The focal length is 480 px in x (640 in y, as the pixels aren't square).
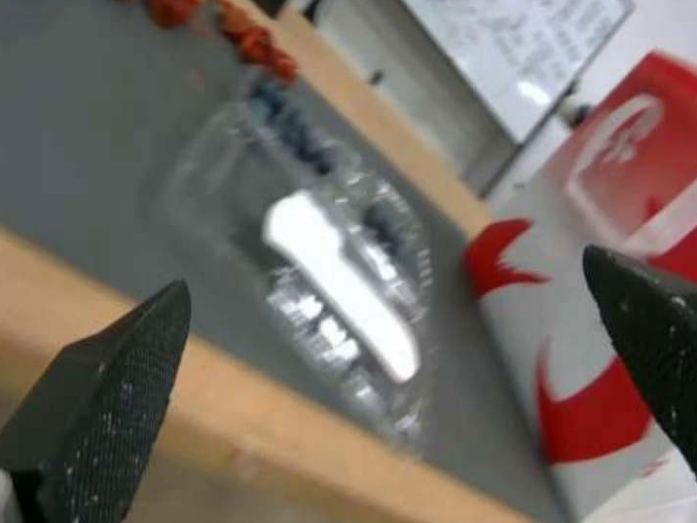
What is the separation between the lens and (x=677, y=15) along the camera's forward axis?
9.141ft

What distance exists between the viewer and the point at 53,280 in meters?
0.193

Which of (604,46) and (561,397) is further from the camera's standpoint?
(604,46)

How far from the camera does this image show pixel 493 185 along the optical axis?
3.405 m

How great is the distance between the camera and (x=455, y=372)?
407 millimetres

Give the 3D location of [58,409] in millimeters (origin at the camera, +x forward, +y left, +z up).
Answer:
(75, 46, -18)

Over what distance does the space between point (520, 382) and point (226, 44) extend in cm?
40.0

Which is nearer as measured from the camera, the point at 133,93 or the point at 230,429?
the point at 230,429

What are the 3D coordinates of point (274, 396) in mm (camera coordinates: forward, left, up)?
(234, 36, -50)

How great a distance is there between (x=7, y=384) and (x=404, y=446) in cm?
20.2

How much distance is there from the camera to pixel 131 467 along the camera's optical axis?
0.295ft

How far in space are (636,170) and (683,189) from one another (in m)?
0.048

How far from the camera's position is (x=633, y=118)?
0.472 m

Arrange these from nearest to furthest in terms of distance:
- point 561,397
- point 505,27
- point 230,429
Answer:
point 230,429, point 561,397, point 505,27

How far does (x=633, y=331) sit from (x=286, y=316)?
0.617 feet

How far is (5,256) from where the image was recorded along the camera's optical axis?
0.184 meters

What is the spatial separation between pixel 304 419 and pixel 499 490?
0.593 feet

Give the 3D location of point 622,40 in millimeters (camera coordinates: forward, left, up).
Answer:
(2841, -1674, 1013)

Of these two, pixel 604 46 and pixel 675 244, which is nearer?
pixel 675 244

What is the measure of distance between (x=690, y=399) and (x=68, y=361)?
113mm

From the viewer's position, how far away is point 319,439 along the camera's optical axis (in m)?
0.240

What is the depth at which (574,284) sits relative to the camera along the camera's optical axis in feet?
1.577

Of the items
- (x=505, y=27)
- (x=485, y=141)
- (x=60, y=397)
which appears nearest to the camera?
(x=60, y=397)
